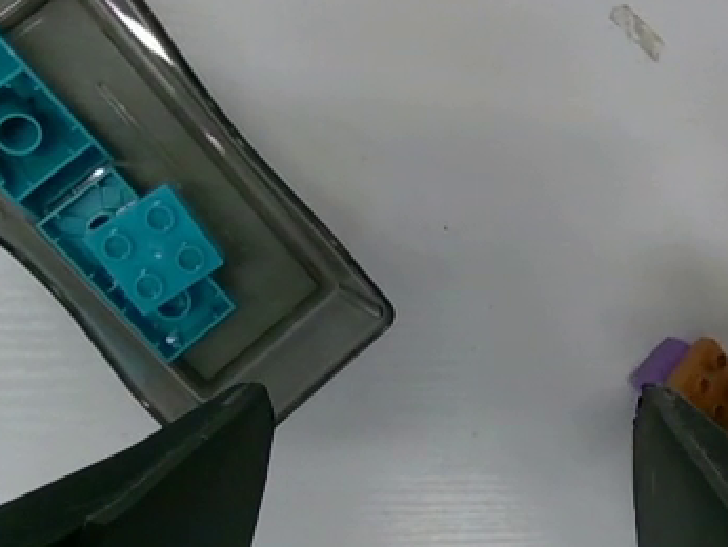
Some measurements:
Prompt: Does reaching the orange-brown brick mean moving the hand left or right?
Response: right

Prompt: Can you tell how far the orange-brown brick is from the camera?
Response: 14.7 in

